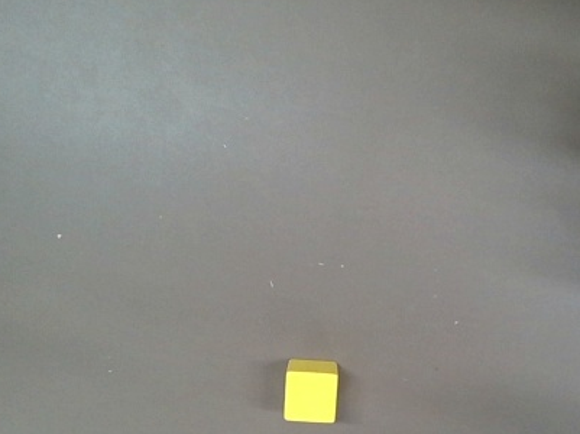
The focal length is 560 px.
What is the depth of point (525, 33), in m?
0.530
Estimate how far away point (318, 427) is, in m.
0.593
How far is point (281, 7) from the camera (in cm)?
52.7
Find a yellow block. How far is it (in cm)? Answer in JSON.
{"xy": [313, 379], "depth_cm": 54.0}
